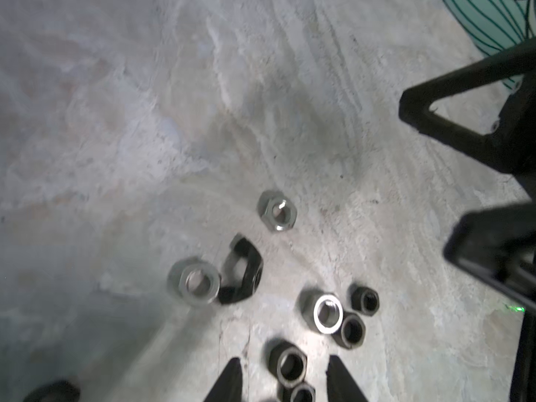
Input: Sideways distance, fingertips to the black nut located at x=290, y=365? Use m.
Output: The horizontal offset in the image from the tool tip to the black nut located at x=290, y=365 is 0.004 metres right.
Input: Along the line the hand is pointing, how far ahead of the fingertips does the black nut located at x=290, y=365 lie? Use m.
Output: The black nut located at x=290, y=365 lies ahead of the gripper tips, along the gripper axis, by 0.038 metres.
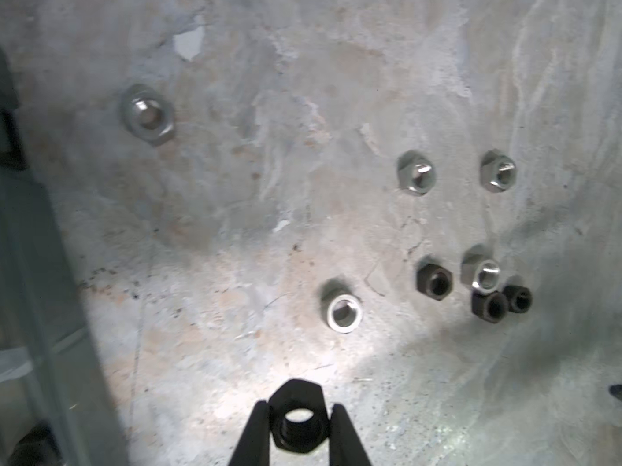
Input: Sideways distance, fingertips to the black nut located at x=300, y=438? Use m.
Output: The horizontal offset in the image from the tool tip to the black nut located at x=300, y=438 is 0.002 metres right.
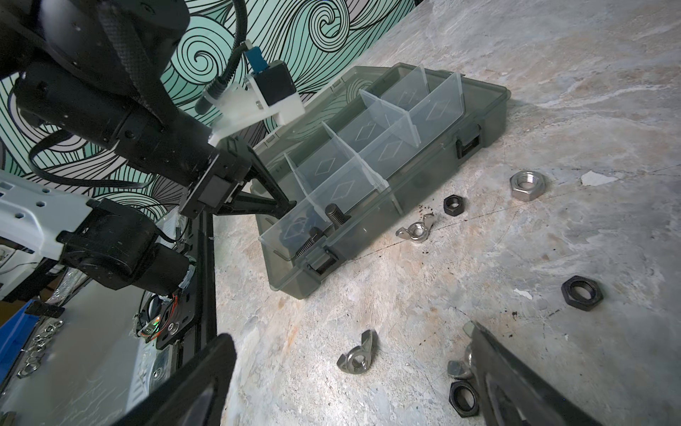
Input: Sideways distance, fingertips to the wider black nut located at x=582, y=293? Use m.
Output: The horizontal offset in the image from the tool tip to the wider black nut located at x=582, y=293 is 0.159 metres right.
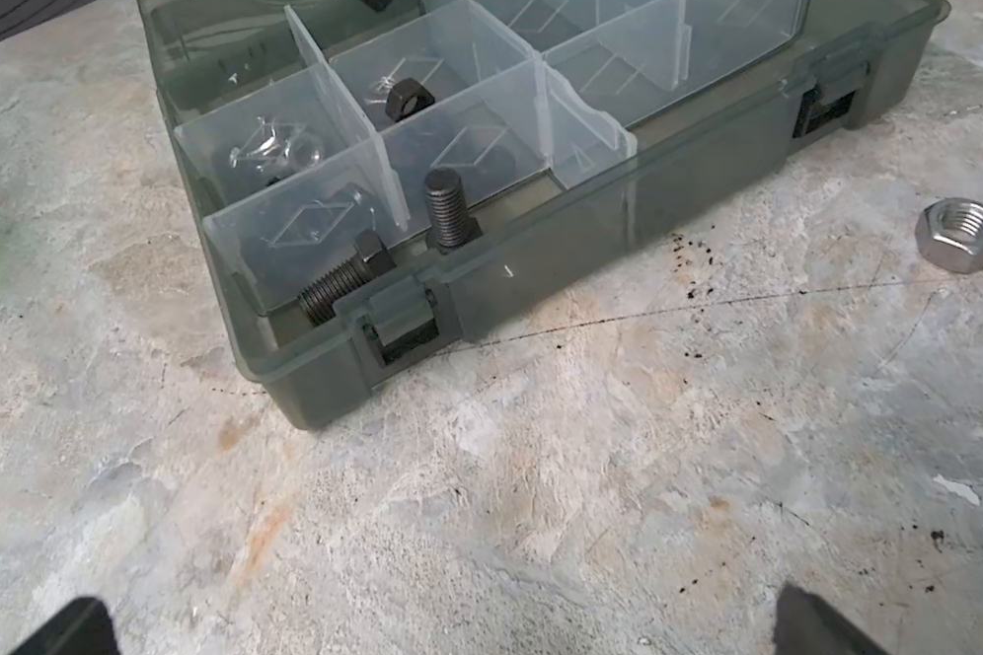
Input: Sideways distance, fingertips to the grey-green organizer box located at x=723, y=172? Use m.
Output: The horizontal offset in the image from the tool tip to the grey-green organizer box located at x=723, y=172 is 0.116 metres right.
